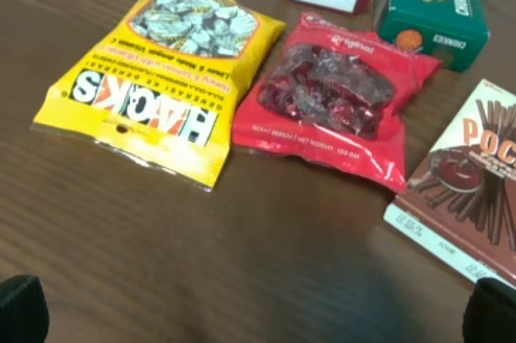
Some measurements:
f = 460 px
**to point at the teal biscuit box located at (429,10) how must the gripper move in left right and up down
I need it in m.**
0.135 right and 0.007 up

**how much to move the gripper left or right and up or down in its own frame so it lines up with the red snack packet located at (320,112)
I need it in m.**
0.041 right and 0.034 down

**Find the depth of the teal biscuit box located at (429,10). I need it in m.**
0.349

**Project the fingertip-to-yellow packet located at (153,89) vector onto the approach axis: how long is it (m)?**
0.188

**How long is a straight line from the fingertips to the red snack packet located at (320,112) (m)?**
0.191

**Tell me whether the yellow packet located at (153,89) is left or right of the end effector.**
left

